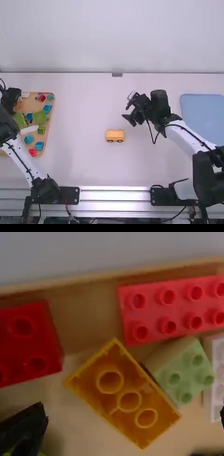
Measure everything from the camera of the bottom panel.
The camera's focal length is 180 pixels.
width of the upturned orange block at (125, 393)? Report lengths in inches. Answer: Best guess: 1.3 inches.
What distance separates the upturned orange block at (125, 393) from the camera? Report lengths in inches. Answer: Maybe 3.7 inches.
